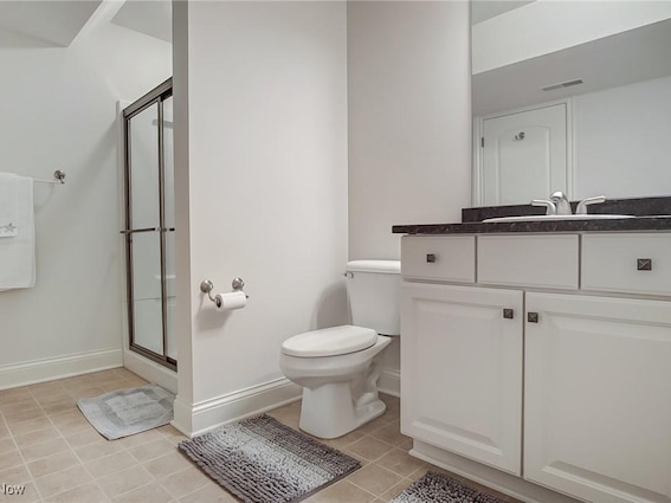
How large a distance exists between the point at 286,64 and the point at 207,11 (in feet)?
1.57

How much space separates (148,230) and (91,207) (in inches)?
20.4

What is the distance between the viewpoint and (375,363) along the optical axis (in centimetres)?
209

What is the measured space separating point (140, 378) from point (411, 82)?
2.44 m

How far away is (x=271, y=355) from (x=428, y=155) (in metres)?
1.34

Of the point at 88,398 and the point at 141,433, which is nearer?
the point at 141,433

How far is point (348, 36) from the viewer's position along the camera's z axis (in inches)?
98.9

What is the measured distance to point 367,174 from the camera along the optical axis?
2433mm

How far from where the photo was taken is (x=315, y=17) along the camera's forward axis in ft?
7.67

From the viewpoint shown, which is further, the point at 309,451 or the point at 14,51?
the point at 14,51

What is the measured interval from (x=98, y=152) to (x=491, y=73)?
251 cm

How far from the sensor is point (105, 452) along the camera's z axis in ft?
5.48

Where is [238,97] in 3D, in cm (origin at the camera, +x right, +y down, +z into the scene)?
(-47, -74, 196)

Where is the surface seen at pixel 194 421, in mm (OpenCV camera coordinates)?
(-625, 757, 1802)

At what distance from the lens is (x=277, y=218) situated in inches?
84.4

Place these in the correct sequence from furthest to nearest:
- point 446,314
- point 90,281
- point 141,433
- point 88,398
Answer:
point 90,281 > point 88,398 > point 141,433 > point 446,314

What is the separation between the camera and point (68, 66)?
2.64 m

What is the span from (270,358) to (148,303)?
1043mm

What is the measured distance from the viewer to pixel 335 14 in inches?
96.9

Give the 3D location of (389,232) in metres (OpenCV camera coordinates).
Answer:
(0.31, -0.11, 2.32)

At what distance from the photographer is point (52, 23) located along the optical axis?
2353 mm

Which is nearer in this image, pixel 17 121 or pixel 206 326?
pixel 206 326

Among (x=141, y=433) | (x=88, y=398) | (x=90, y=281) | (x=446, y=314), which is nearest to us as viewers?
(x=446, y=314)
